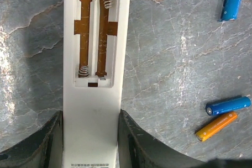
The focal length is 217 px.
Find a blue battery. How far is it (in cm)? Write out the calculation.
Pixel: (228, 105)
Edges: (206, 110), (250, 101)
Span in pixels = sqrt((250 - 206)^2 + (110 - 101)^2) = 45 px
True span ≈ 4.5 cm
Depth = focal length * true span / span in pixels = 217 * 4.5 / 45 = 21.7 cm
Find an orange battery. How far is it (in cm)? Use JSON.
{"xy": [216, 126], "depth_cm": 20.9}
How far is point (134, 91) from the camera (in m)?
0.185
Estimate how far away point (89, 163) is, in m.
0.141
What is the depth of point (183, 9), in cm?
17.3
